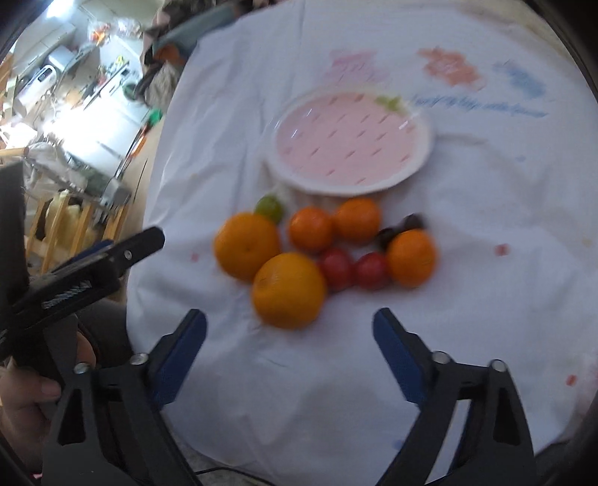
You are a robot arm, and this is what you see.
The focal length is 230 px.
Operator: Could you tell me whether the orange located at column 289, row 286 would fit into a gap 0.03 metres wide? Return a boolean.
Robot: false
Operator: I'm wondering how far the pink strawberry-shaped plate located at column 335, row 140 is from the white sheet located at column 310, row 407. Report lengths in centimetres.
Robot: 28.3 centimetres
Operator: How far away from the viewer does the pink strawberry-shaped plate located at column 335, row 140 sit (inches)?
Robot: 10.2 inches
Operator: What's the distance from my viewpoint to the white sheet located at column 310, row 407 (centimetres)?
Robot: 15.2 centimetres
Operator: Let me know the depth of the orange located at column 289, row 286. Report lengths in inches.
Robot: 6.5 inches
